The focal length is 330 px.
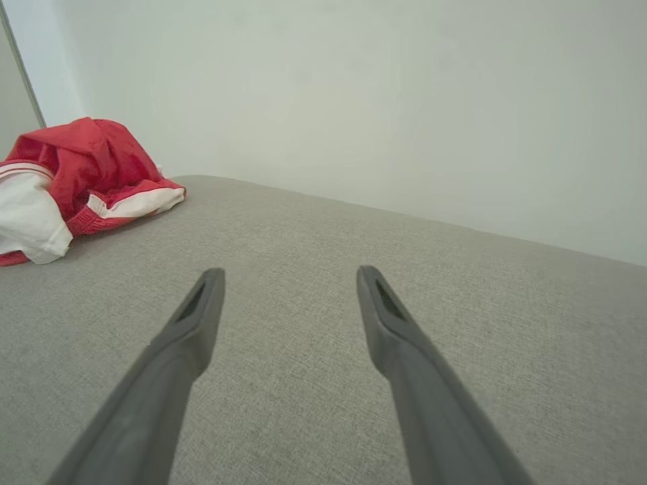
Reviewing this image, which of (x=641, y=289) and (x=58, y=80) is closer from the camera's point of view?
(x=641, y=289)

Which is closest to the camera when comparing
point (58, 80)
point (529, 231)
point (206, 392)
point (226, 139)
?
point (206, 392)

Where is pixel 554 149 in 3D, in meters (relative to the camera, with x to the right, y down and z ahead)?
(0.329, -0.133, 0.497)

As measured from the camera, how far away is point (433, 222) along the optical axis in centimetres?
39.4

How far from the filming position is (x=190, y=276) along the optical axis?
30.3 cm

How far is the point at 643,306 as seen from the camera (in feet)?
0.861

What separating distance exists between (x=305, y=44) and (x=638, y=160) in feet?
1.751

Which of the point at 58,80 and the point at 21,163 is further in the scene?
the point at 58,80

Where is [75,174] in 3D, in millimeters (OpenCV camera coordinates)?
(-285, -80, 364)

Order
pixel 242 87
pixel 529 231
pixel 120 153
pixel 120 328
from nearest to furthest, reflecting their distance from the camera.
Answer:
pixel 120 328 < pixel 120 153 < pixel 529 231 < pixel 242 87

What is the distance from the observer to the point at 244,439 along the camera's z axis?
0.581 feet

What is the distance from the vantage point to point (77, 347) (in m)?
0.242

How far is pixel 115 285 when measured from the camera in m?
0.301

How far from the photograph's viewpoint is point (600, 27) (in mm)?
425

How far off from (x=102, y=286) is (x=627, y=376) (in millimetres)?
418

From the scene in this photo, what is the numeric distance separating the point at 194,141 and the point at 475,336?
0.811m

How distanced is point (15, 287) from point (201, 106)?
1.944 feet

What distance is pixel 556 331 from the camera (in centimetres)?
23.8

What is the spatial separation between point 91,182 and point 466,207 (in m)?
0.562

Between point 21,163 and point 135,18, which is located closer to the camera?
point 21,163

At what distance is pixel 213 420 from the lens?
0.187 m

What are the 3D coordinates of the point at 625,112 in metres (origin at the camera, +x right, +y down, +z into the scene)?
(0.387, -0.166, 0.444)

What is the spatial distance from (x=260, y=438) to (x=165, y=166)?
3.031ft
